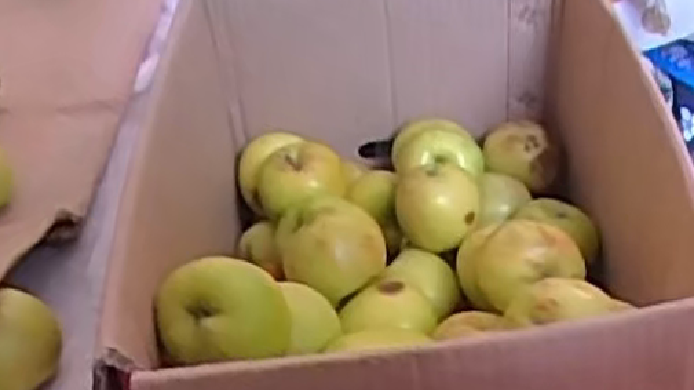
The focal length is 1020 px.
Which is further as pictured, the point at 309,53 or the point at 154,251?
the point at 309,53

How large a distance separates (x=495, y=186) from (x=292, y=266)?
0.185 m

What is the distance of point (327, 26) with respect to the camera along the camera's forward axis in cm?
79.4

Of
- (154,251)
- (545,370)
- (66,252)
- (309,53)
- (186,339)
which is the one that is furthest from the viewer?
(309,53)

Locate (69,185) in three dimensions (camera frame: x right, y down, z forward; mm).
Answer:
(-183, -6, 724)

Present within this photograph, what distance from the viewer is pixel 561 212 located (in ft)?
2.308

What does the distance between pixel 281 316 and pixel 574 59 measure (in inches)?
12.95

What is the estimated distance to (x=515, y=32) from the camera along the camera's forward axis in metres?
0.780

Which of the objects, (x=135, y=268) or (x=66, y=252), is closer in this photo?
(x=135, y=268)

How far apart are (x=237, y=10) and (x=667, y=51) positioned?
344 millimetres

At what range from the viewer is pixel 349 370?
427 millimetres

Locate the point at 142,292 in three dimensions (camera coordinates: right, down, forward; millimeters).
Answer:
(-98, 48, 521)

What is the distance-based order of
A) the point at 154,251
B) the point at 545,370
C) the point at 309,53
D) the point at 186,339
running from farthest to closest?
the point at 309,53 → the point at 154,251 → the point at 186,339 → the point at 545,370

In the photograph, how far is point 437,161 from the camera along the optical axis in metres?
0.700

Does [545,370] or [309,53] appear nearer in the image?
[545,370]

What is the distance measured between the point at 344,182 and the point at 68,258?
0.677ft

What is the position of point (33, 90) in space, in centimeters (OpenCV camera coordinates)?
(-22.4, -7.5, 78.9)

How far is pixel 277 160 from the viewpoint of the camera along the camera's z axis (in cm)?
75.2

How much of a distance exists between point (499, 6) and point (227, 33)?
210 millimetres

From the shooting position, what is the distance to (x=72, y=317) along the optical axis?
60.3cm

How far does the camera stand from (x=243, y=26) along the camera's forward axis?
2.565 ft

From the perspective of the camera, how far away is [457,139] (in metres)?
0.732

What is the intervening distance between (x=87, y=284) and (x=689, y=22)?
0.492 metres
